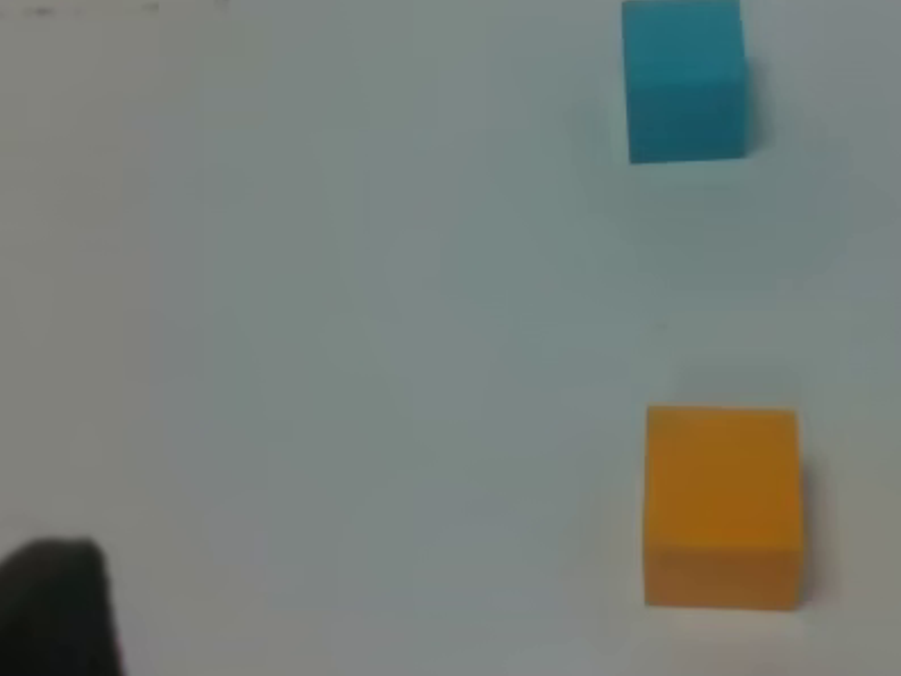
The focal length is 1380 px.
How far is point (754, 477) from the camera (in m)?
0.352
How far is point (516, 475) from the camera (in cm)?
39.5
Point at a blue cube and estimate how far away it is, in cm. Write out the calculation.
Pixel: (684, 75)
Edge pixels: (626, 81), (750, 76)
Apparent size = √((750 − 626)² + (81 − 76)²) = 124 px
Actual size ≈ 4.0 cm
Distance from the camera = focal length × actual size ÷ apparent size = 1380 × 4.0 ÷ 124 = 44.5 cm
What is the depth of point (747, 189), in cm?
46.2
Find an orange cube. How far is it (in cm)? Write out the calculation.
Pixel: (722, 507)
Edge pixels: (723, 409), (723, 609)
Apparent size = 609 − 409 = 200 px
Actual size ≈ 5.2 cm
Distance from the camera = focal length × actual size ÷ apparent size = 1380 × 5.2 ÷ 200 = 35.9 cm
